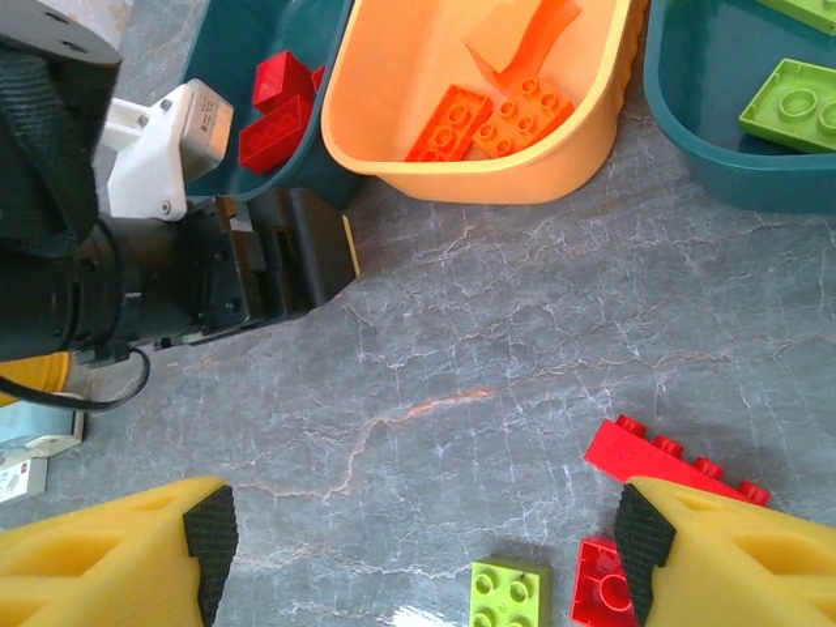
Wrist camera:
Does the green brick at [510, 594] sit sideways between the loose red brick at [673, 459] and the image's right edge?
no
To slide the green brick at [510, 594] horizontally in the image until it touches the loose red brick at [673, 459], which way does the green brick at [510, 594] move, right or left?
right
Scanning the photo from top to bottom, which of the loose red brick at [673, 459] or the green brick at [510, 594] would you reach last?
the green brick
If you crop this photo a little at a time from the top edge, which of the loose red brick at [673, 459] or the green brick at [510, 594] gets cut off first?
the loose red brick
